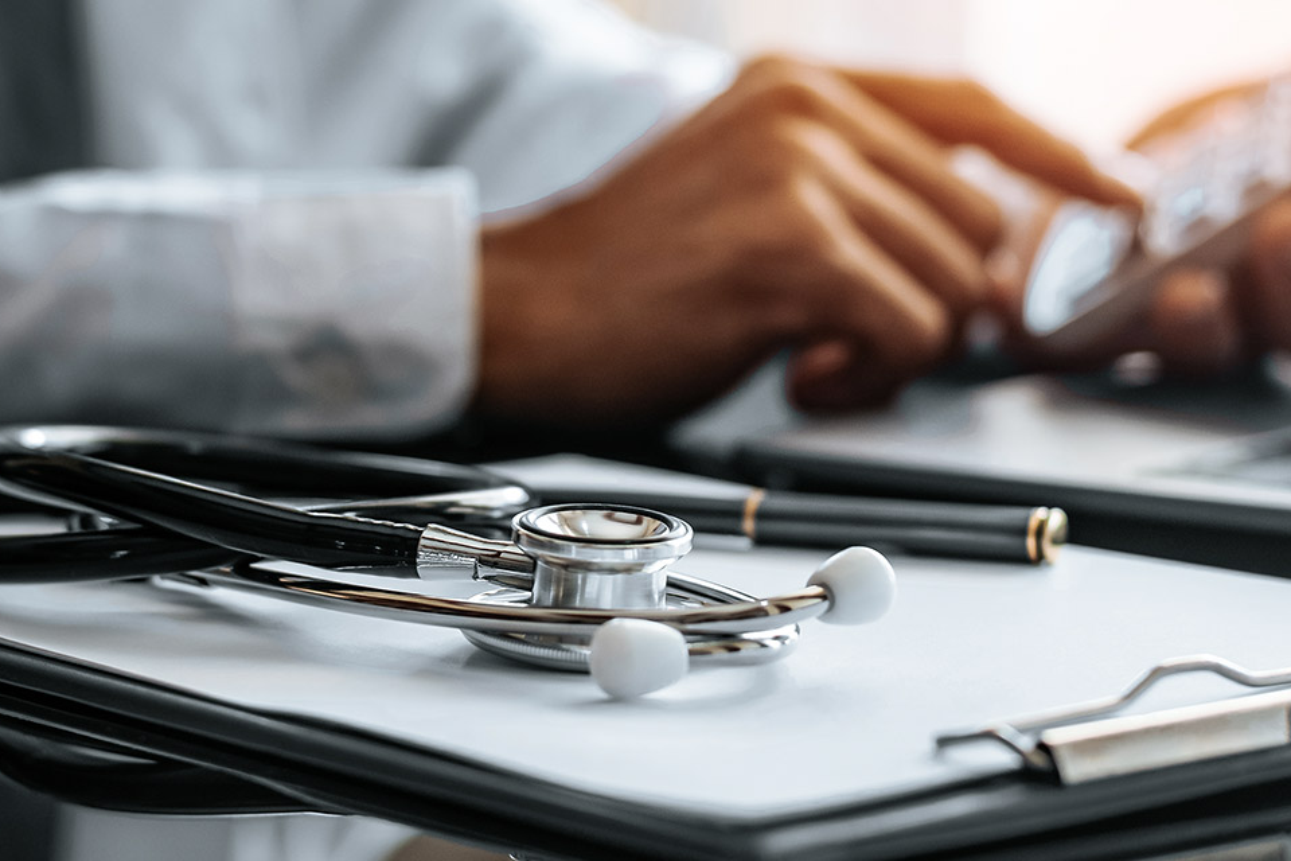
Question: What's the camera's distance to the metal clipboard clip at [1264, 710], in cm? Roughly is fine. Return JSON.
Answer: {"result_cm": 32}

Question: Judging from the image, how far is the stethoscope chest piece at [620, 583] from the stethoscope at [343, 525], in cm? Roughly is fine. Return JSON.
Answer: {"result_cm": 5}

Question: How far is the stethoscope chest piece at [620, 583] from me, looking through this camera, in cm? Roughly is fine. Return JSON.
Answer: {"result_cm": 36}

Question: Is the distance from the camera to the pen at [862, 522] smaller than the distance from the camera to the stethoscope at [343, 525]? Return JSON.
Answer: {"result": false}

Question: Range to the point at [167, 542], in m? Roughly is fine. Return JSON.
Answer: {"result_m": 0.40}

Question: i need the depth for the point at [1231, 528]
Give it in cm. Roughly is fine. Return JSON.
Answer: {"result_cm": 50}

